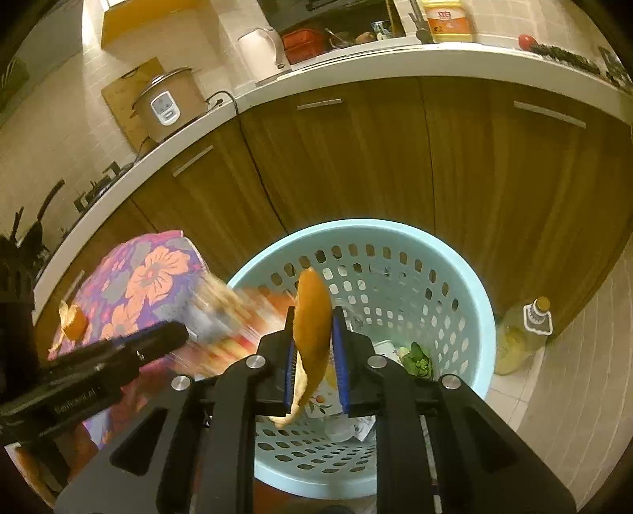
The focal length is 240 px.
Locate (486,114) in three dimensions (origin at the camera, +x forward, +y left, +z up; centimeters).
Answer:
(28.6, -28.9, 24.3)

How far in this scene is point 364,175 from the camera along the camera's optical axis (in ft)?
1.974

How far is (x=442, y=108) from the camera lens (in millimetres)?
335

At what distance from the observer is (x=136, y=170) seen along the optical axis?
46.0cm

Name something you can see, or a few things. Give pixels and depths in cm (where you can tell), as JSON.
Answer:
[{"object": "oil bottle", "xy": [522, 340]}, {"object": "orange peel", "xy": [312, 316], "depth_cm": 10.3}, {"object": "blue perforated basket", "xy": [480, 316], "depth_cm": 15.0}]

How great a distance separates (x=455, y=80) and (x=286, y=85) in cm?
40.0

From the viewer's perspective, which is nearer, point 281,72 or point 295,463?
point 295,463

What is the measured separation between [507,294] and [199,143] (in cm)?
96.3

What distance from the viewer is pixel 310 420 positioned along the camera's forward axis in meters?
0.285

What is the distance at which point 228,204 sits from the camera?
2.319 feet

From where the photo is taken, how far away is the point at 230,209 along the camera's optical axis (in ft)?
2.356

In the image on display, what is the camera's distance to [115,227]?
465 mm

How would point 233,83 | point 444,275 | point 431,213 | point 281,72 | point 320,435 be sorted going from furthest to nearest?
point 233,83, point 281,72, point 431,213, point 320,435, point 444,275

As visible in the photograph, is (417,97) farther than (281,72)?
No

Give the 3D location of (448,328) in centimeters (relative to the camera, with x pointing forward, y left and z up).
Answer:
(21.7, -13.5, -7.3)

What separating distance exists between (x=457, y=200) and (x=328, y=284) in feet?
1.195

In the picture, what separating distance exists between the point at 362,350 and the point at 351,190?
0.636 metres

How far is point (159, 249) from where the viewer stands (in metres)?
0.282
